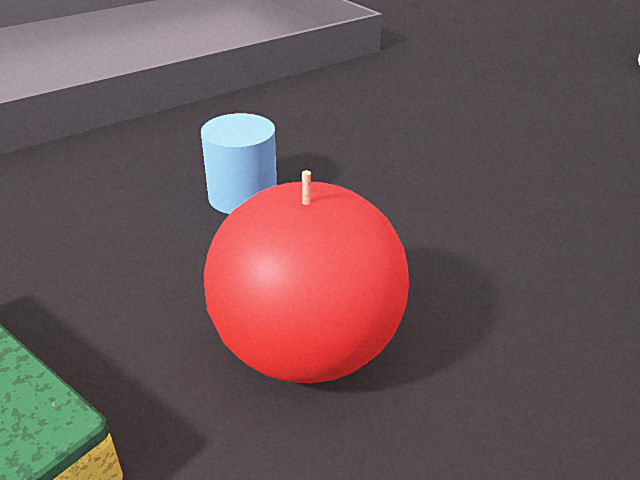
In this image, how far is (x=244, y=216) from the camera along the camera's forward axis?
0.188m

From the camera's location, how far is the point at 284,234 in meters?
0.177

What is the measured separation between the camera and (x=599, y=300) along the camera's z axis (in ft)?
0.799

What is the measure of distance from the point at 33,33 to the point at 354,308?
41.2cm

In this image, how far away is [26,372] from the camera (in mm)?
176

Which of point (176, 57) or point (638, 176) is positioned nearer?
point (638, 176)

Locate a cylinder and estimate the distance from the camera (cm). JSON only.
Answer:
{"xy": [238, 159], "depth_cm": 27.0}

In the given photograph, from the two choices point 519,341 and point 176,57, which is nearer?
point 519,341

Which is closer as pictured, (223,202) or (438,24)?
(223,202)

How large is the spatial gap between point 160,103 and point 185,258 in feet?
0.481

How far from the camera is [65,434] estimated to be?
0.160 m

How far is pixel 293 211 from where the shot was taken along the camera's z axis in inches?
7.20

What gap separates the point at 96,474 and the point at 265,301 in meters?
0.064

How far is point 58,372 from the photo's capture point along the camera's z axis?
0.694ft

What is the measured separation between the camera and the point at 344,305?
0.174 meters

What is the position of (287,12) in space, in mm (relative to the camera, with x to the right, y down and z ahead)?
(-27, -189, 520)

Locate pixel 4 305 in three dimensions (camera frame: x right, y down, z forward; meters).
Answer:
(-0.120, 0.025, 0.238)

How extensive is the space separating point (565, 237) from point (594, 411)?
9.6 centimetres
